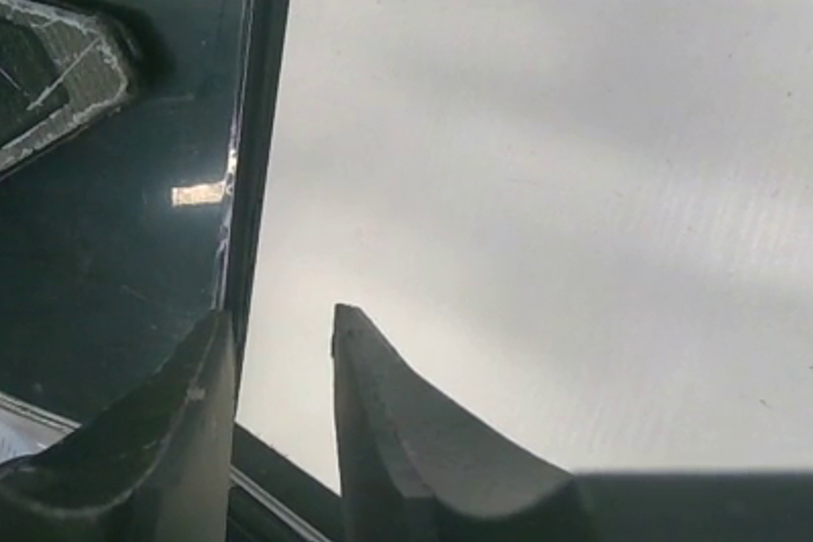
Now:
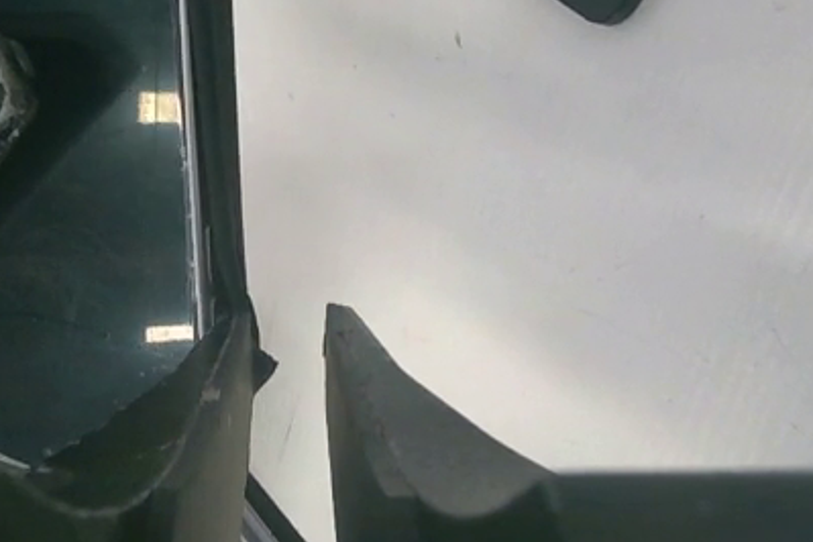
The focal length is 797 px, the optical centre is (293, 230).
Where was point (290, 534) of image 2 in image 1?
[242, 439]
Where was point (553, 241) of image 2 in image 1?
[488, 129]
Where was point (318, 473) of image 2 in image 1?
[271, 375]
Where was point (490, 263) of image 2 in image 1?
[433, 157]
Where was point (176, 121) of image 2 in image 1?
moved
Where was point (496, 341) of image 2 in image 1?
[441, 219]
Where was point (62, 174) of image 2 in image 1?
moved
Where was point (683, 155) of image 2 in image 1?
[591, 47]
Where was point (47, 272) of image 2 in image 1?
moved
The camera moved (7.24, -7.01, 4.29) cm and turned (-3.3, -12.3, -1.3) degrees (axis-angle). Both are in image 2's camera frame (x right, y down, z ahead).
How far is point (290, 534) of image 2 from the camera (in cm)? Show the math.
Match in image 1: (242, 439)
Lens distortion: small
Without the rotation = (242, 439) rotated by (3.3, 12.3, 1.3) degrees = (409, 393)
Shift in y = 393 - 534 = -141 px
Pixels from centre = 393 - 230 = 163 px
Depth = (focal length * move down - pixels from centre * move ahead) / shift = (797 * (-7.01) - 163 * 4.29) / (-141) = (-5586.97 - 699.27) / (-141) = -6286.24 / (-141) = 44.6 cm
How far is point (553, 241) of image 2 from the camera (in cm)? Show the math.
Match in image 1: (488, 129)
Lens distortion: small
Without the rotation = (488, 129) rotated by (3.3, 12.3, 1.3) degrees = (689, 78)
Shift in y = 78 - 241 = -163 px
Pixels from centre = 78 - 230 = -152 px
Depth = (focal length * move down - pixels from centre * move ahead) / shift = (797 * (-7.01) - (-152) * 4.29) / (-163) = (-5586.97 - (-652.08)) / (-163) = -4934.89 / (-163) = 30.3 cm
